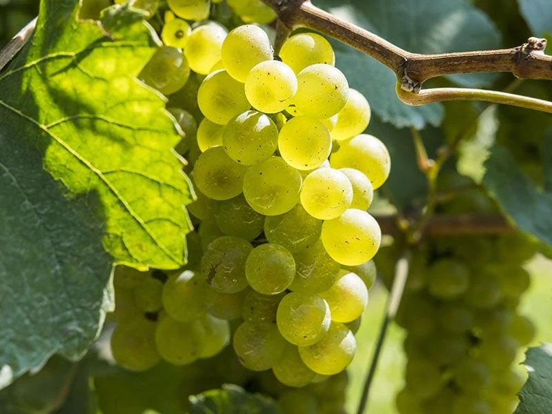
[request] How wide is the yellow-green grape seen at <272, 186>, so I know how far to open the claw? No need to be exact.
[reply] Around 15 mm.
[request] How far back from the lens is the yellow-green grape seen at <272, 186>? No need to be exact.
[reply] Around 271 mm.
